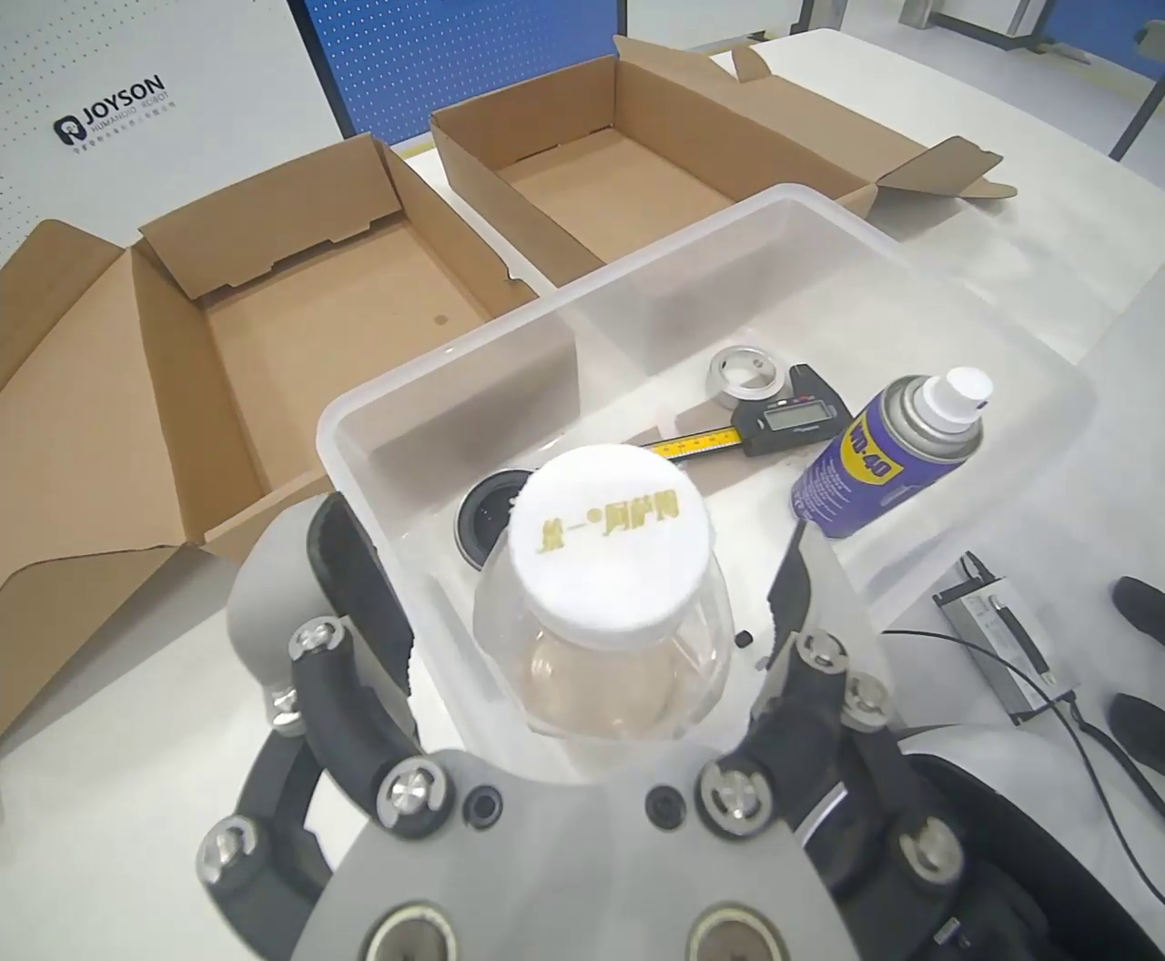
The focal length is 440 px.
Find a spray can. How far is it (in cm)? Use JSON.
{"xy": [920, 429], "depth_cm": 16.5}
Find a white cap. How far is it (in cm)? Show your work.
Pixel: (948, 401)
Edges: (927, 424), (981, 370)
Span in pixels = √((981 - 927)² + (424 - 370)²) = 76 px
Physical span ≈ 2.6 cm
Distance from the camera = focal length × physical span / span in pixels = 440 × 2.6 / 76 = 15.1 cm
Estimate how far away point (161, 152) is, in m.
1.512
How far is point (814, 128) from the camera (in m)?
0.398
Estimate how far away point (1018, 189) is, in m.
0.413
